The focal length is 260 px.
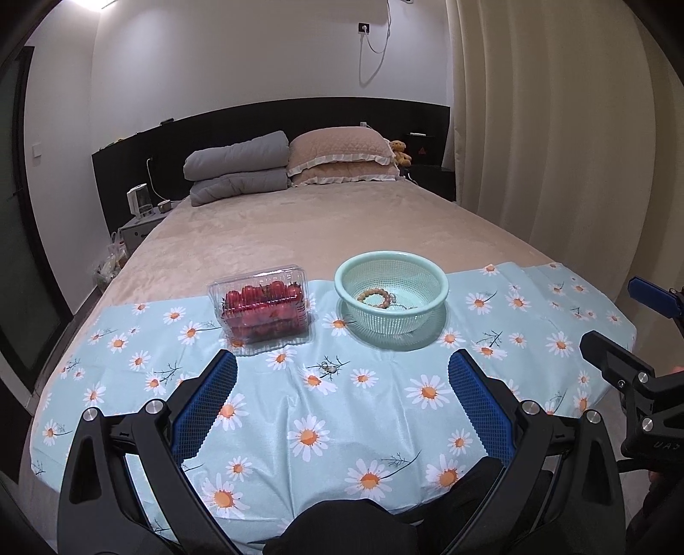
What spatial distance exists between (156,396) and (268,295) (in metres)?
0.270

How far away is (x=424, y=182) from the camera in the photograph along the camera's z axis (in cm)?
182.7

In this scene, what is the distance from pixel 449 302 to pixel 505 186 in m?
1.344

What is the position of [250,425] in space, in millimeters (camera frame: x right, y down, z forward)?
(-123, 201, 302)

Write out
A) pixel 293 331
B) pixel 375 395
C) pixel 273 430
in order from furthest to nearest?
pixel 293 331
pixel 375 395
pixel 273 430

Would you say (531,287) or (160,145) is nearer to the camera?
(531,287)

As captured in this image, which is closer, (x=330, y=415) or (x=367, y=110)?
(x=330, y=415)

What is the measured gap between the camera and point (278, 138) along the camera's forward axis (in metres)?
1.384

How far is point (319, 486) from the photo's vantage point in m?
0.243

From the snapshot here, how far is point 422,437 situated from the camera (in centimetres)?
28.7

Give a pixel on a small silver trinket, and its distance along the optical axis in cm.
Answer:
[328, 366], 39.9 cm

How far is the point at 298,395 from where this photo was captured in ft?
1.137

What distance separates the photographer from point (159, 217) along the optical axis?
1348 mm

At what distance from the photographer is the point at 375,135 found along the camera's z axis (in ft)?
5.007

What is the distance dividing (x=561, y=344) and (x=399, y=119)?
76.64 inches

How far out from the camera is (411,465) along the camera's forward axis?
260 mm

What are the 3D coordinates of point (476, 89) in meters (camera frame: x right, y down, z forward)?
(0.900, -1.259, 1.246)

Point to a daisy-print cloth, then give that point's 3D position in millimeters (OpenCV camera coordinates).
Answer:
(384, 410), at (60, 182, 327)

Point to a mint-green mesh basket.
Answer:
[391,295]

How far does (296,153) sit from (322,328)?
1334mm

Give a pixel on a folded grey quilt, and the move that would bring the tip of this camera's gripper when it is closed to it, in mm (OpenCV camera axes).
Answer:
(237, 166), offset (-586, -662, 1184)

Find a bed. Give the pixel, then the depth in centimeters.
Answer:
[299,230], 86.9 centimeters
